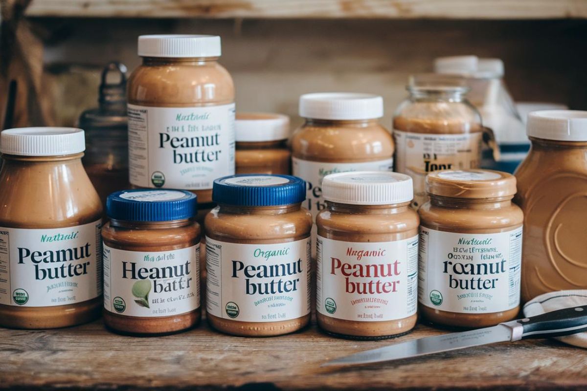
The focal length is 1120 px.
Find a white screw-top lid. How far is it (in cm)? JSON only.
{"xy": [367, 187], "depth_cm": 83.7}
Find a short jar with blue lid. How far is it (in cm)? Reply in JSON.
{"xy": [258, 255], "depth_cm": 84.7}
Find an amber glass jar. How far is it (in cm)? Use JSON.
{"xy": [367, 255], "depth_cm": 84.2}
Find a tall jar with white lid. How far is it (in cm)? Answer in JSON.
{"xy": [180, 115], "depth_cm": 90.5}
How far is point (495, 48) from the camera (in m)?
1.228
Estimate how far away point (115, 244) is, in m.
0.856
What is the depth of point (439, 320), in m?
0.882
